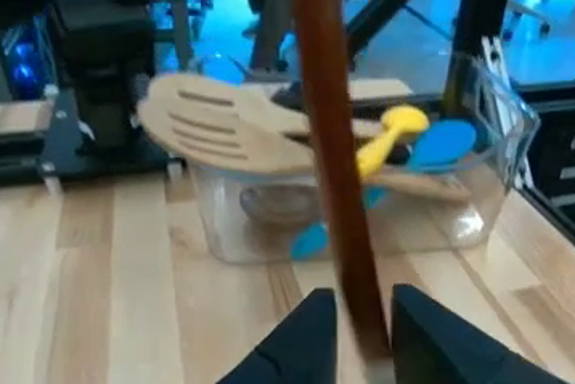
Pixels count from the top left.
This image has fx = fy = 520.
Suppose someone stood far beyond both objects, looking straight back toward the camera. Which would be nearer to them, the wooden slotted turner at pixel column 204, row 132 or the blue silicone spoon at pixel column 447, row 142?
the blue silicone spoon

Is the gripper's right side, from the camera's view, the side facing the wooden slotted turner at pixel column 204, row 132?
no

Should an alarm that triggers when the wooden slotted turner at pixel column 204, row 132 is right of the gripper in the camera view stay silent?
yes

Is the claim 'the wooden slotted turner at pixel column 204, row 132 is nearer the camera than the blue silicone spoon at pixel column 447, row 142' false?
no

